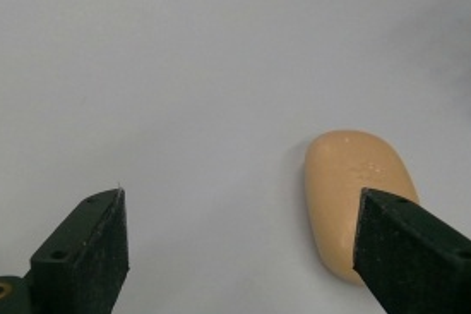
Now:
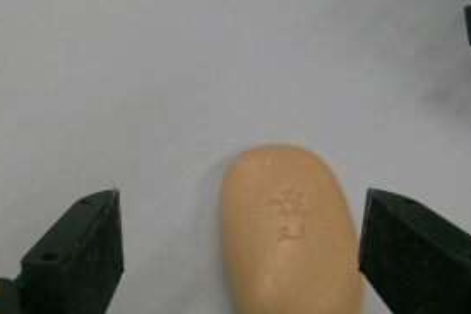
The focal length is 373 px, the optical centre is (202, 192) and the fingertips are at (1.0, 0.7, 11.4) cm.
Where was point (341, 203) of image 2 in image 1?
[407, 180]
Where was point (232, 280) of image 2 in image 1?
[316, 235]
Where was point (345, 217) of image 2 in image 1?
[411, 190]
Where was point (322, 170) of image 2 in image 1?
[390, 154]
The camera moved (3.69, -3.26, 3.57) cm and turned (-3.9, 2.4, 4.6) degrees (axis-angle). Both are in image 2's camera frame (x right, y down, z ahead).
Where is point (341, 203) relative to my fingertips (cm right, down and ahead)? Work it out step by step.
Match in image 1: (407, 180)
Lens distortion: small
Without the rotation = (407, 180) rotated by (3.9, -2.4, -4.6) degrees = (386, 139)
Disparity in y = 139 - 203 = -64 px
Pixels from centre = 139 - 192 = -53 px
Depth = (focal length * move down - pixels from centre * move ahead) / disparity = (373 * (-3.26) - (-53) * 3.57) / (-64) = (-1215.98 - (-189.21)) / (-64) = -1026.77 / (-64) = 16.0 cm
Right of the camera = (x - centre x) * depth / focal length = (341 - 202) * 16.0 / 373 = 6.0 cm
Down from the camera = (y - centre y) * depth / focal length = (203 - 192) * 16.0 / 373 = 0.5 cm
Offset = (right, down, depth) - fingertips = (6.0, 0.5, 16.0) - (1.0, 0.7, 11.4) = (5.0, -0.2, 4.6) cm
Between the fingers? no
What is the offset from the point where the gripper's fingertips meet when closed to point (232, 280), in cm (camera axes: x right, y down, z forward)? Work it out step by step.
Match in image 1: (316, 235)
Lens distortion: small
Without the rotation = (316, 235) rotated by (3.9, -2.4, -4.6) degrees = (301, 201)
Disparity in y = 201 - 280 = -79 px
Pixels from centre = 201 - 192 = 9 px
Depth = (focal length * move down - pixels from centre * move ahead) / disparity = (373 * (-3.26) - 9 * 3.57) / (-79) = (-1215.98 - 32.13) / (-79) = -1248.11 / (-79) = 15.8 cm
Right of the camera = (x - centre x) * depth / focal length = (232 - 202) * 15.8 / 373 = 1.3 cm
Down from the camera = (y - centre y) * depth / focal length = (280 - 192) * 15.8 / 373 = 3.7 cm
Offset = (right, down, depth) - fingertips = (1.3, 3.7, 15.8) - (1.0, 0.7, 11.4) = (0.3, 3.0, 4.4) cm
Between the fingers? no
